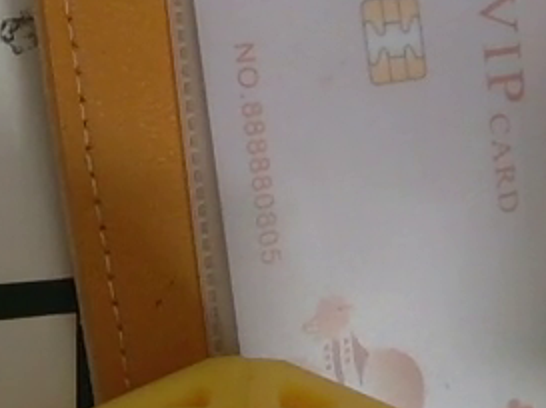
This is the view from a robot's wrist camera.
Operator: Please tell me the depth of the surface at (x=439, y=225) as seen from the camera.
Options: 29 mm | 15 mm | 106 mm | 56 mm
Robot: 106 mm
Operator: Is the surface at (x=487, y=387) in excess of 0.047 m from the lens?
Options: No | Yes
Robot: Yes
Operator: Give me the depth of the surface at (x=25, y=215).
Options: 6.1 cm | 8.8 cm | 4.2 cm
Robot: 8.8 cm
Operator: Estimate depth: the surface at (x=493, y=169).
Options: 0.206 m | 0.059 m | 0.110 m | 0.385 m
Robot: 0.110 m
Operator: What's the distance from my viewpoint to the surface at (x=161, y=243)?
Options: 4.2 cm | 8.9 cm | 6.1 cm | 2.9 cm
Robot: 8.9 cm
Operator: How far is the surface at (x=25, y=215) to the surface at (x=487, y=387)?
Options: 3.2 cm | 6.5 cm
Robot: 6.5 cm
